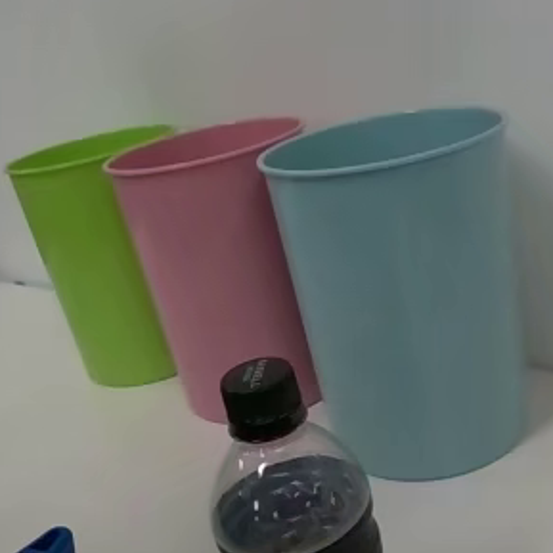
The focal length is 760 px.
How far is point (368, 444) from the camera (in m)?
0.53
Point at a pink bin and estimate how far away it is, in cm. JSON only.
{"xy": [203, 228], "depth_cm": 56.7}
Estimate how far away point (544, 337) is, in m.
0.62
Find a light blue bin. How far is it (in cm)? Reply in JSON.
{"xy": [404, 270], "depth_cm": 45.5}
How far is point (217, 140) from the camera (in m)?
0.69
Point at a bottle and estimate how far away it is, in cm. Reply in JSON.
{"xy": [295, 529], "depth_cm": 29.6}
